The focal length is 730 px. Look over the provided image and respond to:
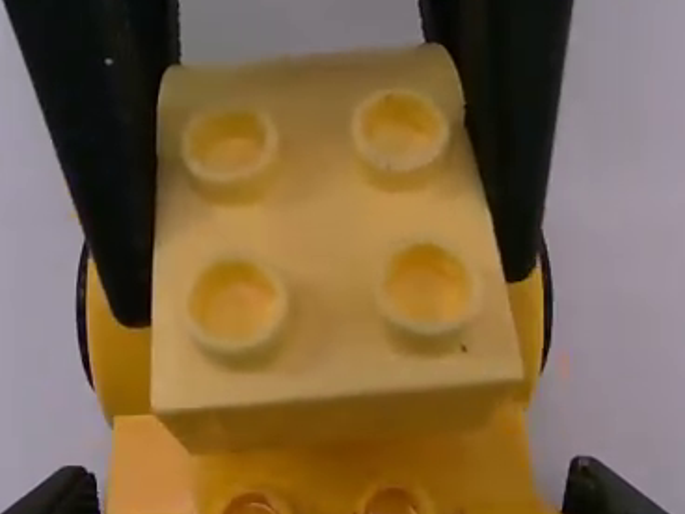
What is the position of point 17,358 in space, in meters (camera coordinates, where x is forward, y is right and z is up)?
(0.124, -0.056, -0.017)

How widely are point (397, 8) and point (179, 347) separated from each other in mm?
110

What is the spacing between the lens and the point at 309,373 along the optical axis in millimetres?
68

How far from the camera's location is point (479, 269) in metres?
0.072

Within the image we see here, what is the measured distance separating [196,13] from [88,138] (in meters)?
0.098

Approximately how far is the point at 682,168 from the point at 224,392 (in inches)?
4.14

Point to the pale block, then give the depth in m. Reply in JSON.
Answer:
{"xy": [330, 229], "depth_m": 0.073}

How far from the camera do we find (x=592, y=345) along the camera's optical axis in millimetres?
119

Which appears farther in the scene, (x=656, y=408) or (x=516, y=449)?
(x=656, y=408)

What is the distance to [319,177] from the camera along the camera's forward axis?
0.248ft

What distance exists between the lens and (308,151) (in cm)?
7.7

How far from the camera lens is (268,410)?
2.71 inches

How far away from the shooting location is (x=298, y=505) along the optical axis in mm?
79

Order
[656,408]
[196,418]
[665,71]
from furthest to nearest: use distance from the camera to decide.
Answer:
[665,71] → [656,408] → [196,418]

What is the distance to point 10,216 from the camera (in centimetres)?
13.7

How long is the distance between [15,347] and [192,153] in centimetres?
7.0

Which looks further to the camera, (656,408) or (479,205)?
(656,408)

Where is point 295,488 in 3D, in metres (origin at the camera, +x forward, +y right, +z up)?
(0.080, -0.005, -0.025)
